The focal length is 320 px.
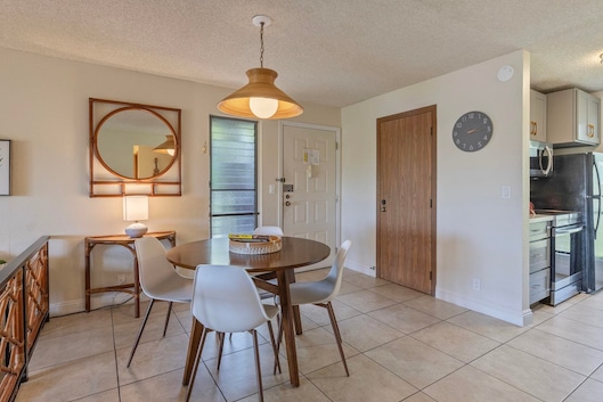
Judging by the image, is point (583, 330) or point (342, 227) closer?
point (583, 330)

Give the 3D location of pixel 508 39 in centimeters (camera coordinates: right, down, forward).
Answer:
(163, -127, 250)

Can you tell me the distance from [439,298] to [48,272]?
378 centimetres

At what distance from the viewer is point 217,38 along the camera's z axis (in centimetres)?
250

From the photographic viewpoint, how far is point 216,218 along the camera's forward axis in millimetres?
3788

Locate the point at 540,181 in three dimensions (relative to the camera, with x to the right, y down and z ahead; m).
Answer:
(2.89, -0.23, 3.86)

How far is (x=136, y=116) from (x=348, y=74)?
2.19 m

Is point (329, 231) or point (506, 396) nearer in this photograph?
point (506, 396)

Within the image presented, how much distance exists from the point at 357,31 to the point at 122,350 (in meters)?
2.90

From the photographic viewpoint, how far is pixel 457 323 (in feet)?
9.12

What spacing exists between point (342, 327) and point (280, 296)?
996mm

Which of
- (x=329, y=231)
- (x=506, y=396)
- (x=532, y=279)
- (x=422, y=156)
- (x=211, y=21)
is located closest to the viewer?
(x=506, y=396)

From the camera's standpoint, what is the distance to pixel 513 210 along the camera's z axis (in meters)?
2.76

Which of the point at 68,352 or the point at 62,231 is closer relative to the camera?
the point at 68,352

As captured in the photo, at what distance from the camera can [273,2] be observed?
2032 millimetres

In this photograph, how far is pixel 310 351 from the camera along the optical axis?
7.60 feet

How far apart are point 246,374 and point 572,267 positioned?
359cm

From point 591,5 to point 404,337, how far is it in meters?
2.59

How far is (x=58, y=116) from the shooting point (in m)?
2.93

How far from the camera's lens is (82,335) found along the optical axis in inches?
102

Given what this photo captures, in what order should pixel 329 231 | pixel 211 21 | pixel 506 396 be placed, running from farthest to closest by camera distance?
pixel 329 231
pixel 211 21
pixel 506 396

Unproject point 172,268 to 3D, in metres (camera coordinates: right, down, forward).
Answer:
(-1.01, 0.53, 2.54)

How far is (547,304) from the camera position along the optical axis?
321 centimetres
